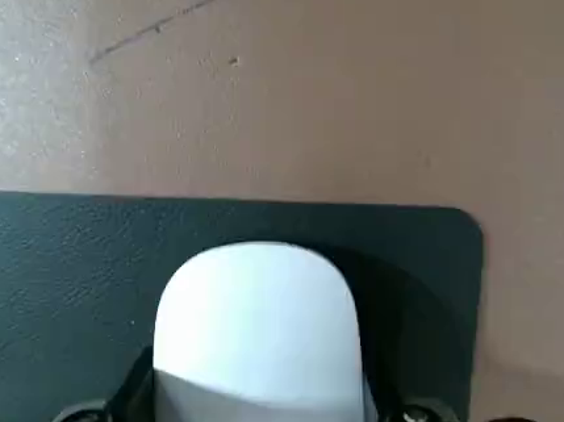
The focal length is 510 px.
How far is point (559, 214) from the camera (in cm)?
14.1
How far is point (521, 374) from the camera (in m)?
0.152
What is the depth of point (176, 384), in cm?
12.9
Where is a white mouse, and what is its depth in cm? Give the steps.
Pixel: (260, 412)
Opposite edges: (155, 373), (360, 368)
Size in the image = sqrt((360 - 155)**2 + (373 - 368)**2) = 205 px
Real size ~ 5.3 cm
Distance from the camera = focal length * real size / size in the image = 510 * 5.3 / 205 = 13.2 cm
